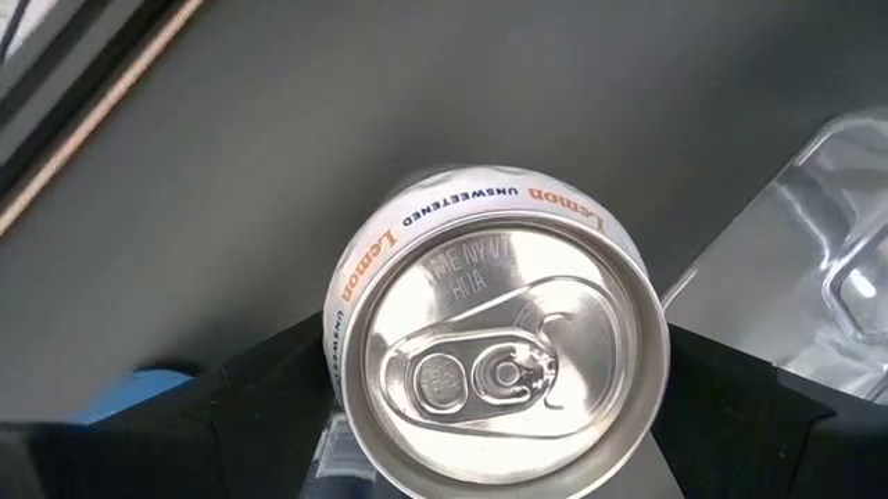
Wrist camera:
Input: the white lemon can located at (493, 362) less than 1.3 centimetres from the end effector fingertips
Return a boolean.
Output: False
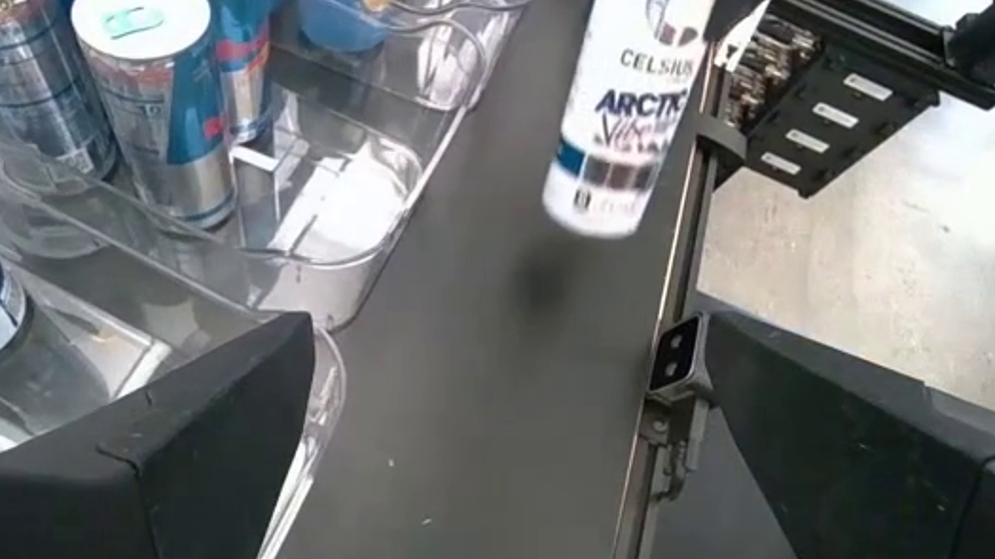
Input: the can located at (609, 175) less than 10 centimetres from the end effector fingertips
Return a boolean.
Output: False
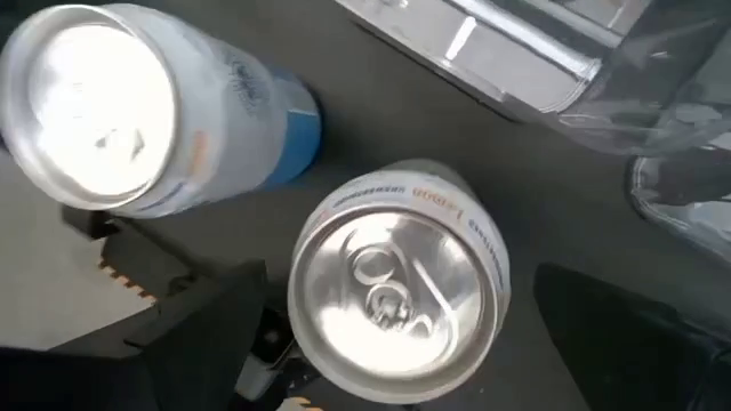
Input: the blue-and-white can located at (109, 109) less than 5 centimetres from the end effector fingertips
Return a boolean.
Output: False
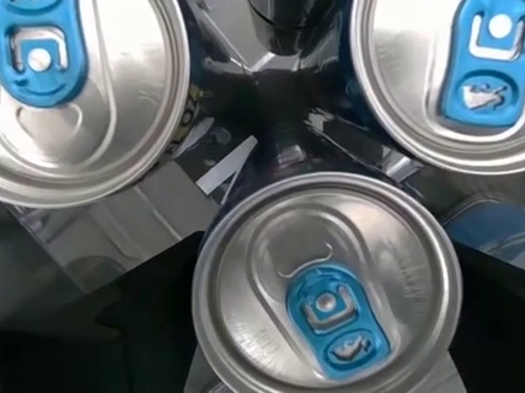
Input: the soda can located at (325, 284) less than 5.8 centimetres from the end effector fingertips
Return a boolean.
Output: True
